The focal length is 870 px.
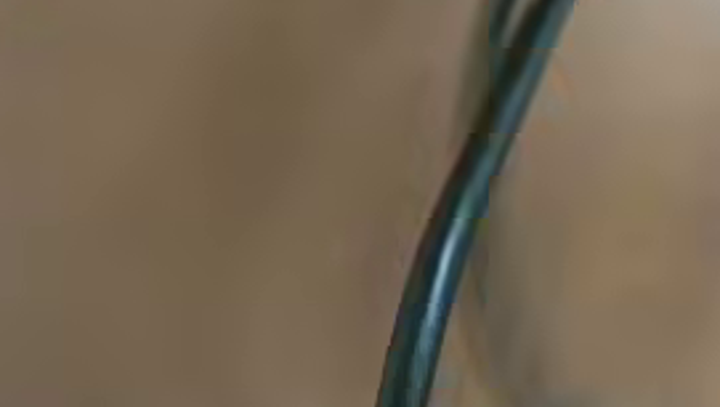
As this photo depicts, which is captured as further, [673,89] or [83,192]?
[83,192]

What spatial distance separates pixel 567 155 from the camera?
241mm

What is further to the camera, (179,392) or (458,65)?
(179,392)

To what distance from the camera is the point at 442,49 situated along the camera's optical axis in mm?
241

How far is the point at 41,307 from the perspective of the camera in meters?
0.265

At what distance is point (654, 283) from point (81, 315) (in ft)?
0.556

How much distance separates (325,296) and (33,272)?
8.8cm

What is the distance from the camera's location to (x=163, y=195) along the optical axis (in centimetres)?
25.6

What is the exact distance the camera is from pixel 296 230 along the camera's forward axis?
25.3 centimetres

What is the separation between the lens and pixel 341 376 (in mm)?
257

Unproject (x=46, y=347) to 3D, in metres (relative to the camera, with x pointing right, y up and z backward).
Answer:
(-0.094, -0.043, -0.266)

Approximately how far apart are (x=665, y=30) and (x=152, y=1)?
0.144 m

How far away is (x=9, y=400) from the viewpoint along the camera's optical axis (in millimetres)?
270

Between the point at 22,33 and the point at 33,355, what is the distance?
9.6cm

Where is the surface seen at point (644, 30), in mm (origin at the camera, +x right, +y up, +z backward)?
(79, 48, -234)

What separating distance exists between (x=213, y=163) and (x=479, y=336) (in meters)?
0.092

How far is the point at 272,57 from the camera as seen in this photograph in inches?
9.71

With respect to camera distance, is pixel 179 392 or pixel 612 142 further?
pixel 179 392

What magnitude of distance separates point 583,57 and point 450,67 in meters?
0.037

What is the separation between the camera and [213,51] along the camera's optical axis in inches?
9.77

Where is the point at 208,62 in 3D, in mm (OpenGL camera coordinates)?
(-43, 40, -249)
